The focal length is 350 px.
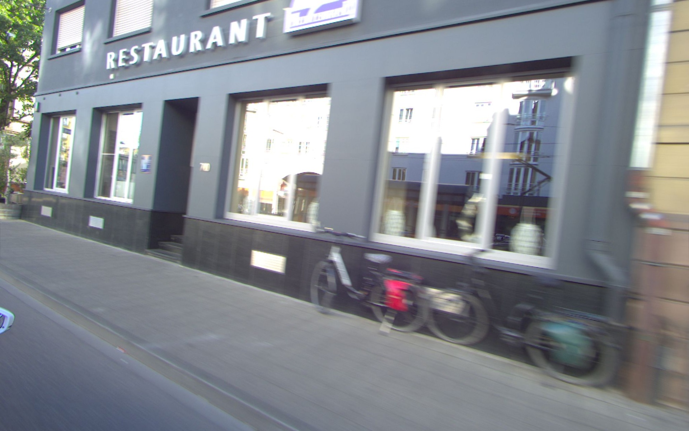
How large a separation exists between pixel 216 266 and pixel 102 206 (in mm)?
4375

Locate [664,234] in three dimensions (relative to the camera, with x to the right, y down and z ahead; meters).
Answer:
(2.94, 0.08, 3.26)

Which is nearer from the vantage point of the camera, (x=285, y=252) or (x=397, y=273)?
(x=397, y=273)

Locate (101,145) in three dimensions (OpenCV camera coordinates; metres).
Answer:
(-6.71, -2.09, 9.69)

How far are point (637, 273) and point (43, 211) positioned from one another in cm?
1404

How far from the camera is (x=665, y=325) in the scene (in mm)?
3359

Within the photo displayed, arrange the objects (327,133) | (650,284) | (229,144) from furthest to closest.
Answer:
1. (229,144)
2. (327,133)
3. (650,284)

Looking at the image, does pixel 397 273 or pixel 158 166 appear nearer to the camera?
pixel 397 273

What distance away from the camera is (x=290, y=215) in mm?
6205

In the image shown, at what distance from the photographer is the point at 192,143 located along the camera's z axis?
8.55 m

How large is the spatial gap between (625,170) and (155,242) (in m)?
8.50

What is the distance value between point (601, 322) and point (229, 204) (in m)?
6.13

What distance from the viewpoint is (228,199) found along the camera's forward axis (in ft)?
23.1

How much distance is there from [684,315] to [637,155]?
152cm

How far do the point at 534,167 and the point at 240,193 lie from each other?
27.8 feet

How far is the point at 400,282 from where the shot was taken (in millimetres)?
4314

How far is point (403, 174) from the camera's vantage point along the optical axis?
9.40 m

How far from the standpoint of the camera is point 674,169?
347 cm

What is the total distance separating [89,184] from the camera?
31.5 ft

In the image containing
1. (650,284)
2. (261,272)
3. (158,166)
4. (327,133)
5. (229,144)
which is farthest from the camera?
(158,166)

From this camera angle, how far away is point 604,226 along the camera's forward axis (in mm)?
3581

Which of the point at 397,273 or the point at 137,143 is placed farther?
the point at 137,143

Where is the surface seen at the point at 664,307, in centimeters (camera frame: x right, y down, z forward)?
(303, 75, 338)
